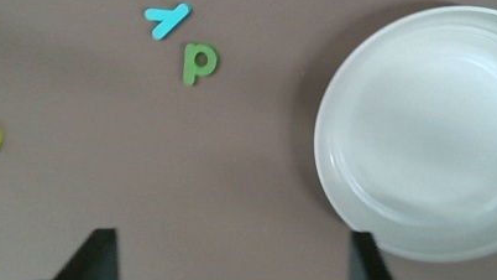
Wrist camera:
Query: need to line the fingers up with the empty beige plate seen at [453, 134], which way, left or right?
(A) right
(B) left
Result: A
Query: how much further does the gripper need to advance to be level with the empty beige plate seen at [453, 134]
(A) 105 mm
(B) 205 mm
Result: B
